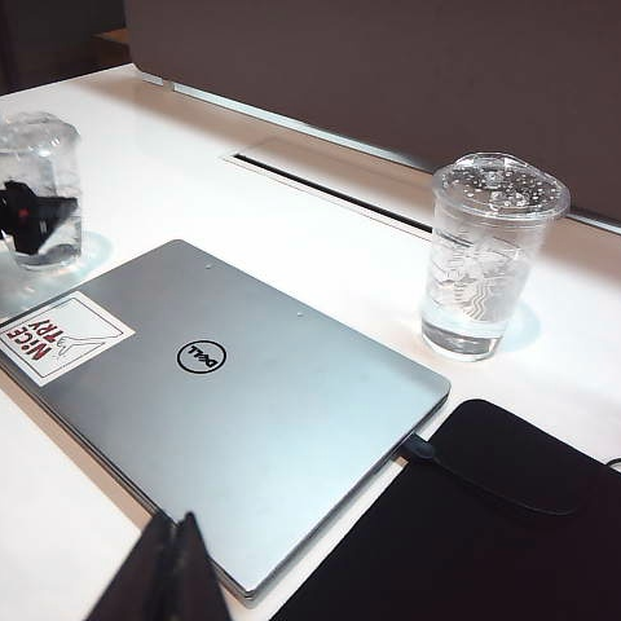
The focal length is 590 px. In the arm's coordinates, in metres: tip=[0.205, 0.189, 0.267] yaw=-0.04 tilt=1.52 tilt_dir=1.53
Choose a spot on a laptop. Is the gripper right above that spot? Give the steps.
Laptop: at (234, 406)
Where the gripper would land: below the image
Error right in the image: about 0.009 m
Error up in the image: about 0.260 m
Image right, in the arm's axes = (cos(yaw), sin(yaw)) = (cos(-0.04), sin(-0.04)) = (0.999, -0.040)
Image up, in the arm's axes = (-sin(yaw), cos(yaw)) = (0.040, 0.999)
Move = error right * image right + error up * image up = 0.009 * (0.999, -0.040) + 0.260 * (0.040, 0.999) = (0.019, 0.259) m
Goal = tip + move = (0.205, 0.189) + (0.019, 0.259) = (0.224, 0.448) m
Distance to move = sqrt(0.019^2 + 0.259^2) = 0.260 m
Lined up (within 0.02 m)? 0.260 >= 0.02, so no
